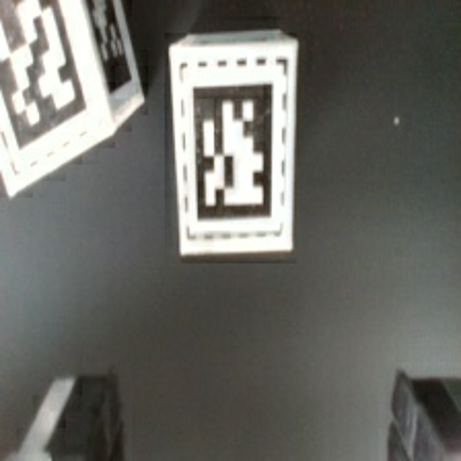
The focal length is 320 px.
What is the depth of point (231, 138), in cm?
8.3
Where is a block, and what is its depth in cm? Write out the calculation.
Pixel: (233, 95)
Endpoints: (175, 144), (293, 144)
Apparent size = 293 - 175 = 118 px
Physical size ~ 3.0 cm
Depth = focal length * physical size / apparent size = 320 * 3.0 / 118 = 8.1 cm
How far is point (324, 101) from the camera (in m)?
0.111
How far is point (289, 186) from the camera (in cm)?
8.5
